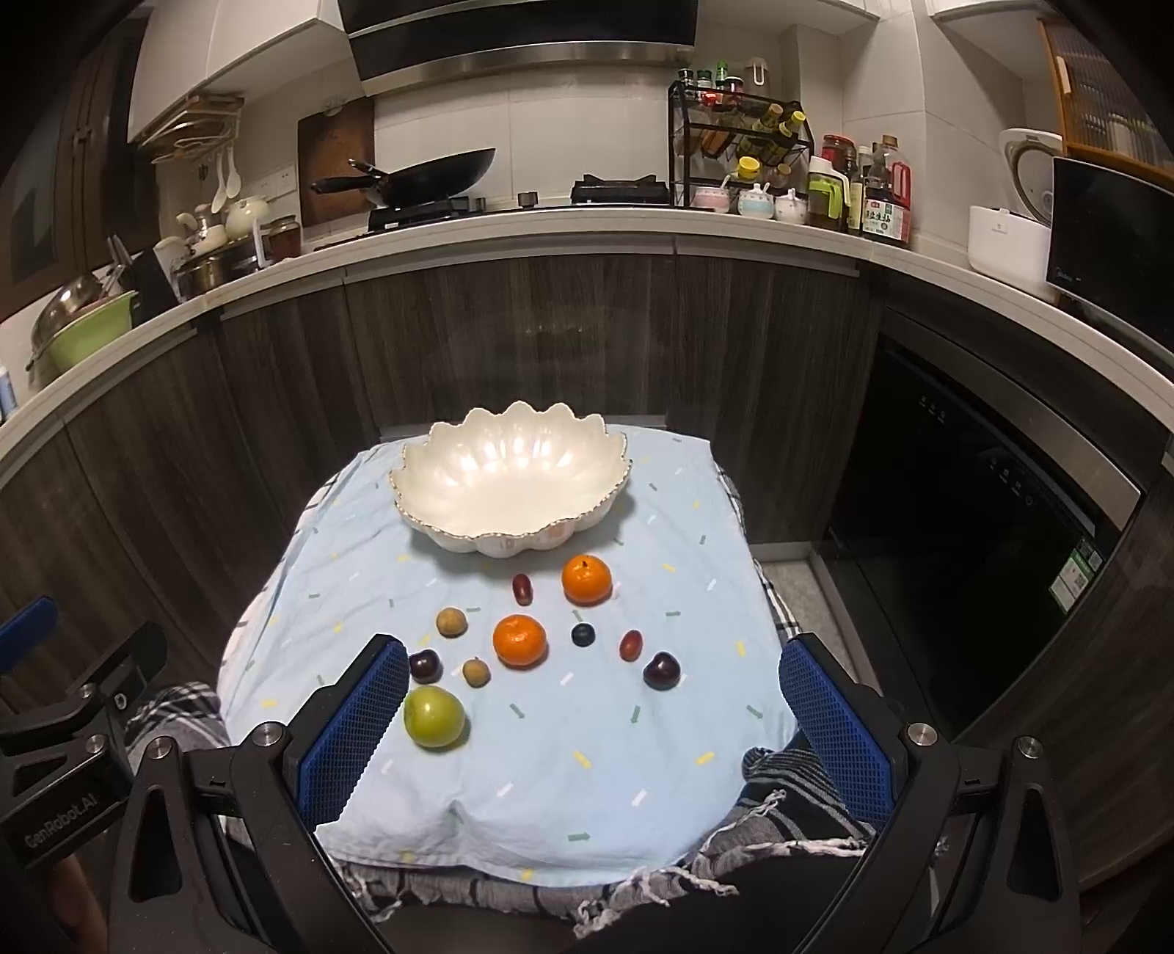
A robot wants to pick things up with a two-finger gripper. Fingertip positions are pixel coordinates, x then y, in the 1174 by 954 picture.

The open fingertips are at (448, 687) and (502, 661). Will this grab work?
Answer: No

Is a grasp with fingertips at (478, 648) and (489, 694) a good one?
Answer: Yes

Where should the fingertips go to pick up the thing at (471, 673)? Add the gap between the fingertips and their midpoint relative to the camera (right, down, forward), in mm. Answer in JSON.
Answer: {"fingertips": [[462, 655], [494, 691]], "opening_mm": 48, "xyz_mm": [-98, 140, 355]}

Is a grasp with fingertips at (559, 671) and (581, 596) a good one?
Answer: No

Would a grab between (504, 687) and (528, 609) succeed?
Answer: Yes

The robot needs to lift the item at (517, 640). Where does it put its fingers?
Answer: [[484, 654], [558, 638]]

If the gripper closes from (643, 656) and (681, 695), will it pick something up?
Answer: Yes

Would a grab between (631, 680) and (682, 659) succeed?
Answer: Yes

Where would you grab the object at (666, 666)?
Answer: [[630, 670], [691, 680]]

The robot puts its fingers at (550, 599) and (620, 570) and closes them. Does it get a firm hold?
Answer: Yes

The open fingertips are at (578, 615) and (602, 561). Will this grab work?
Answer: Yes

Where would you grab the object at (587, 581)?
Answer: [[553, 587], [621, 584]]

